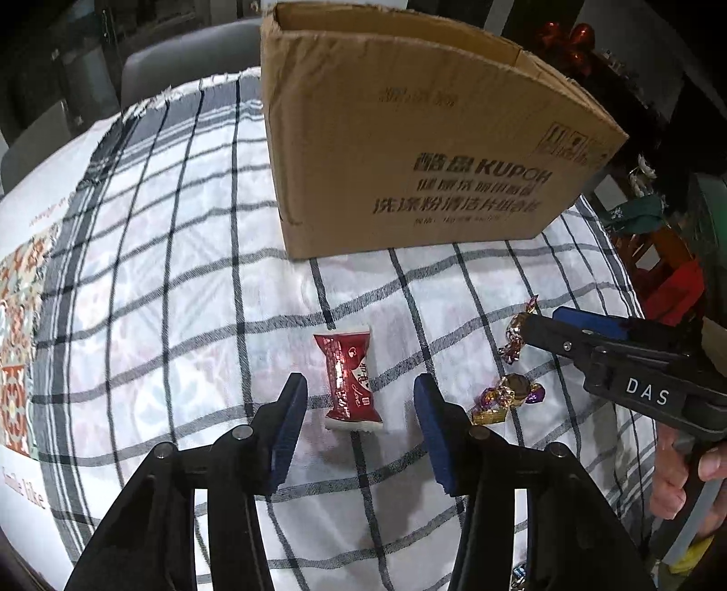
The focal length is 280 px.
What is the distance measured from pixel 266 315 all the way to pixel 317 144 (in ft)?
0.365

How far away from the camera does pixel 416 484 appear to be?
5.70 inches

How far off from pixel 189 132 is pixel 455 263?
1.121 ft

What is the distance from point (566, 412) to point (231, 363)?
0.834 ft

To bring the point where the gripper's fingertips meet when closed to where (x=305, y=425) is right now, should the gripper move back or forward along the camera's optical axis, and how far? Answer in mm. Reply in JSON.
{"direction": "forward", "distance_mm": 21}

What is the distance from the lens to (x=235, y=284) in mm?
179

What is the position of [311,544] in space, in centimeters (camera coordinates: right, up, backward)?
(-2.9, -14.0, -12.1)

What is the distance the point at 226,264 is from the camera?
0.604 ft

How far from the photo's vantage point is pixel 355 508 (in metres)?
0.136

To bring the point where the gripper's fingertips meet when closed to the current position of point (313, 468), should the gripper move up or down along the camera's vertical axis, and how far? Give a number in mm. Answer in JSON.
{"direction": "down", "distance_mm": 58}

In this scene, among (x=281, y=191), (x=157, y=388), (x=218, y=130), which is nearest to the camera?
(x=281, y=191)

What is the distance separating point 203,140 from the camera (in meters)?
0.239

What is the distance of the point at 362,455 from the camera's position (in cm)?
14.9

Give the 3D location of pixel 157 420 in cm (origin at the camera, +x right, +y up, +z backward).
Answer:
(-13.3, -7.3, -13.7)

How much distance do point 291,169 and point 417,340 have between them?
0.127 metres

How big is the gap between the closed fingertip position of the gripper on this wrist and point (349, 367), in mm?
20

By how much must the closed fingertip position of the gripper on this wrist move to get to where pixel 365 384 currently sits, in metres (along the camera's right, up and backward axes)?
(0.003, -0.006, -0.018)

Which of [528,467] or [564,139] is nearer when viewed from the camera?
[528,467]

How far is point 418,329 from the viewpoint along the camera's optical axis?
0.183 metres

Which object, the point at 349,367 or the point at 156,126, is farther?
the point at 156,126

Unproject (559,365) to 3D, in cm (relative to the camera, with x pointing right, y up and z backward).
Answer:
(16.6, -4.7, -18.7)

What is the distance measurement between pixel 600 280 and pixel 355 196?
11.57 inches

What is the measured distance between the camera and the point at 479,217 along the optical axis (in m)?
0.180

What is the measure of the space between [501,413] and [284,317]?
157 millimetres

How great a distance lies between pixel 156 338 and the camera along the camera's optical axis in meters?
0.157

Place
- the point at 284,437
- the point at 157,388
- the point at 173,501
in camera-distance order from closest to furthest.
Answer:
the point at 173,501
the point at 284,437
the point at 157,388
